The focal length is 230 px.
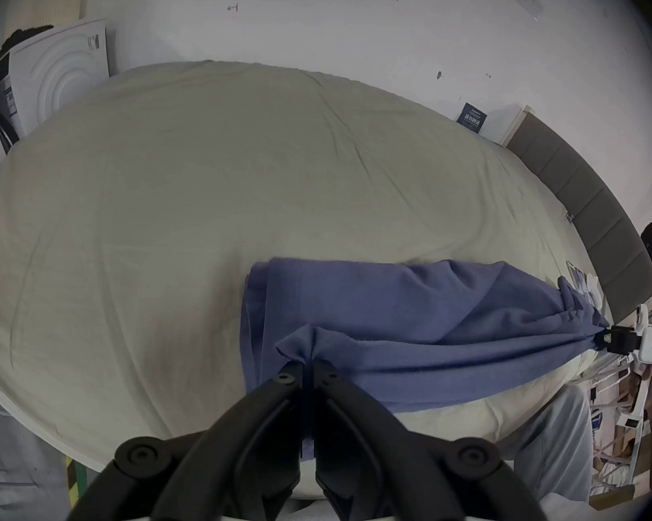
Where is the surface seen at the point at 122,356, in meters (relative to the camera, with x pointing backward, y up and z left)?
(-0.107, -0.067, 0.139)

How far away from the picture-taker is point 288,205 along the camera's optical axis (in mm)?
223

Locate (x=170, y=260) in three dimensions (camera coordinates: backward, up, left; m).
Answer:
(-0.157, 0.000, 0.125)

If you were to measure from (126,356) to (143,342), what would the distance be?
0.018 m

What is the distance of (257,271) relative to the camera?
6.45 inches

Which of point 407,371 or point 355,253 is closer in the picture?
point 407,371

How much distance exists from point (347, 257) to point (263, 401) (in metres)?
0.151

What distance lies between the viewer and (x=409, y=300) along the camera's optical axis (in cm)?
16.2

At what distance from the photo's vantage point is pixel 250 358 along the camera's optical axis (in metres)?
0.134

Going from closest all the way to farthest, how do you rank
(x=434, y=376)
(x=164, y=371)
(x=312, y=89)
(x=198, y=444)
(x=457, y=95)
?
(x=198, y=444), (x=164, y=371), (x=434, y=376), (x=312, y=89), (x=457, y=95)

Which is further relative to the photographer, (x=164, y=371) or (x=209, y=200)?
(x=209, y=200)

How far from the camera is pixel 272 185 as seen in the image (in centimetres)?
23.4

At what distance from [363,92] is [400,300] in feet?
2.425

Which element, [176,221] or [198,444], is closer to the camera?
[198,444]

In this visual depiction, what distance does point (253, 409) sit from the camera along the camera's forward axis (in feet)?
0.210

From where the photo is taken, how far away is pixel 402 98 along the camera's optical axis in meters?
0.780

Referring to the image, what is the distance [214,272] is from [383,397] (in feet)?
0.494

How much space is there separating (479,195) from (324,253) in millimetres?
380

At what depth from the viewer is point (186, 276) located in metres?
0.155

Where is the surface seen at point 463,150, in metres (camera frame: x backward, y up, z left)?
(-0.541, 0.313, -0.399)

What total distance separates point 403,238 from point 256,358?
0.615 feet

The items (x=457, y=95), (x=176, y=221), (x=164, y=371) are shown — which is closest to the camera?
(x=164, y=371)

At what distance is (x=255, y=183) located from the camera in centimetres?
23.0
